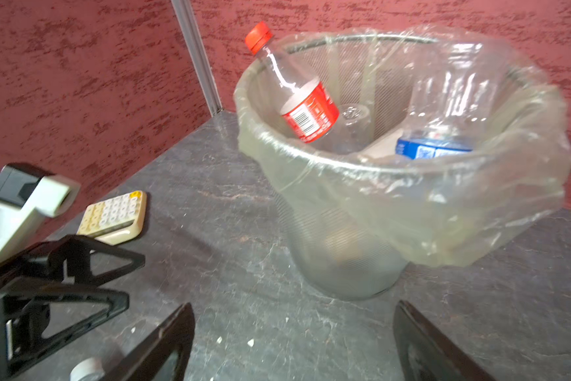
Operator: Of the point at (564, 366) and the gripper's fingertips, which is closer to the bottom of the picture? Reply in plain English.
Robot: The point at (564, 366) is closer to the bottom edge than the gripper's fingertips.
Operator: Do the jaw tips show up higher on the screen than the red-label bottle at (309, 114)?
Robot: No.
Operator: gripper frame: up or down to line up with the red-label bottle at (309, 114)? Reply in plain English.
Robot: In the end effector's frame, the vertical direction toward the red-label bottle at (309, 114) is up.
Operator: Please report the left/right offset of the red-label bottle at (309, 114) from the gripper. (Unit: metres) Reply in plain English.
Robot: Relative to the jaws, the side-to-side position of the red-label bottle at (309, 114) is 0.024 m to the right.
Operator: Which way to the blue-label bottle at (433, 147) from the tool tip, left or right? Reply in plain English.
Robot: The side of the gripper that the blue-label bottle at (433, 147) is on is the right.
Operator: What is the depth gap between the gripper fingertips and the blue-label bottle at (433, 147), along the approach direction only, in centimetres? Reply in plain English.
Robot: In the pointing direction, the distance still to close between the jaws and the blue-label bottle at (433, 147) is 10.7 cm.
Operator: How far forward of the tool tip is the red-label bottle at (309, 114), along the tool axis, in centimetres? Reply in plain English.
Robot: Counting only the direction the gripper points, the red-label bottle at (309, 114) is ahead of the jaw tips by 20.8 cm.
